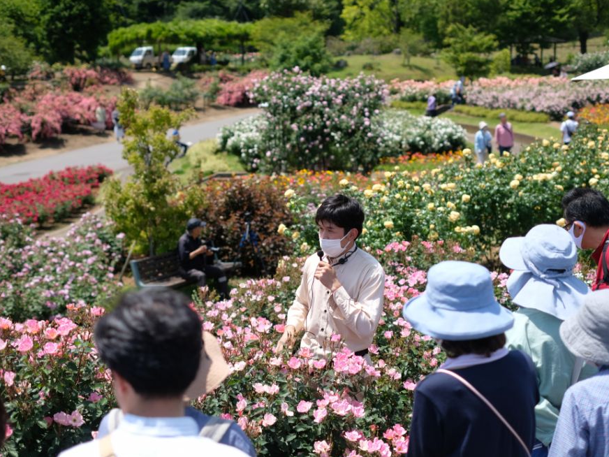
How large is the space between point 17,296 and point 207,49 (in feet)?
141

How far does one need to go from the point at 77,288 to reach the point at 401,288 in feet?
15.1

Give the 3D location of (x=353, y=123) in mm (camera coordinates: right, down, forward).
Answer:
(1026, -2220, 13438)

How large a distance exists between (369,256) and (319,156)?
10.8m

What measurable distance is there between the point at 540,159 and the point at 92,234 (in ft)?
19.8

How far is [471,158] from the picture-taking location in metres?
7.63

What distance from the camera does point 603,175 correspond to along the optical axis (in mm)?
7298

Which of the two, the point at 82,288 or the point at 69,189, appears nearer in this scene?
the point at 82,288

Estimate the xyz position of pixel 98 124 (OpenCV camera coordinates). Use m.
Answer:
(-8.29, -4.18, 25.74)

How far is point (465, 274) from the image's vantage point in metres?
1.97

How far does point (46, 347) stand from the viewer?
2.66 metres

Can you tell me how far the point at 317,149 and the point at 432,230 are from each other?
7724mm

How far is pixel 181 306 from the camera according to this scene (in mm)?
1458

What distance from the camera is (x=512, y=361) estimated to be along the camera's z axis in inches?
77.2

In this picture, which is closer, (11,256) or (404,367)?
(404,367)

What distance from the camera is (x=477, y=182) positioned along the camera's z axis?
6.77m

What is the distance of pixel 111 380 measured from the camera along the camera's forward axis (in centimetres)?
283

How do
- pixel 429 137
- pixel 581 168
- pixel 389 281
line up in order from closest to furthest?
pixel 389 281
pixel 581 168
pixel 429 137

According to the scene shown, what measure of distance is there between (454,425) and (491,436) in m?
0.12

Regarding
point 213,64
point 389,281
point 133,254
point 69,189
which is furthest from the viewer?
point 213,64

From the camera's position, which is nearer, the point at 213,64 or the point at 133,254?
the point at 133,254

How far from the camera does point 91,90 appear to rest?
3053 cm

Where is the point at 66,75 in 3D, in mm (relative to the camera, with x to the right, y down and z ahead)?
(-11889, -7631, 31921)
